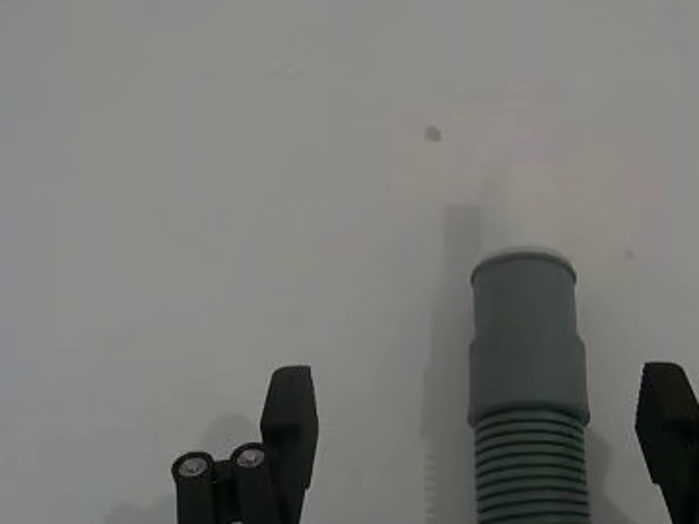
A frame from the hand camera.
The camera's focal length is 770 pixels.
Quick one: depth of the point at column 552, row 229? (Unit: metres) 0.209
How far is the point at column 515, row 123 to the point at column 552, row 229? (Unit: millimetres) 42
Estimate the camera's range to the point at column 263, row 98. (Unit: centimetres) 25.6
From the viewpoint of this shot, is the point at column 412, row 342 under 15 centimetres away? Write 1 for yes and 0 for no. 0
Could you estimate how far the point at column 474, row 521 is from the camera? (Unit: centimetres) 17.2
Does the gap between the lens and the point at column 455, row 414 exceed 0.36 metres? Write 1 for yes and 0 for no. 0
